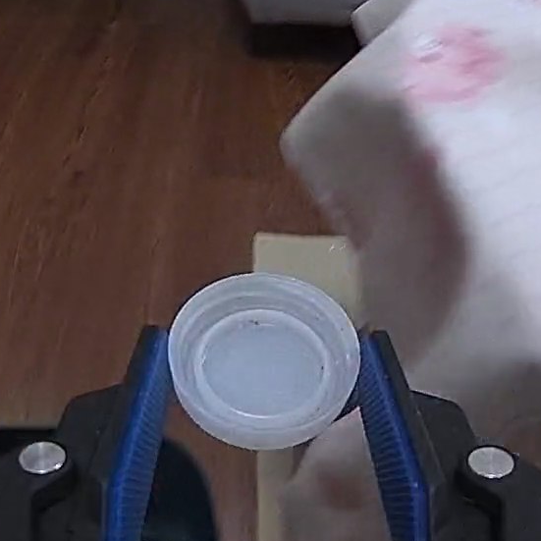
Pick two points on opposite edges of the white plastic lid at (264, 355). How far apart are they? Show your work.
Actual size ≈ 3.9 cm
Opposite edges: (264, 272), (264, 451)
Apparent size = 451 - 272 = 179 px
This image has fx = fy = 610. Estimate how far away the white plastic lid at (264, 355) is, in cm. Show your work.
Depth = focal length · actual size / apparent size = 610 · 3.9 / 179 = 13.3 cm
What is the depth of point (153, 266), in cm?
80.2
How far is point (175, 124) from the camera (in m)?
1.027
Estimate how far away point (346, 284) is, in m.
0.808
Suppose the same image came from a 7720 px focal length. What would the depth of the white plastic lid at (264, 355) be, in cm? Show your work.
Depth = focal length · actual size / apparent size = 7720 · 3.9 / 179 = 168.2 cm
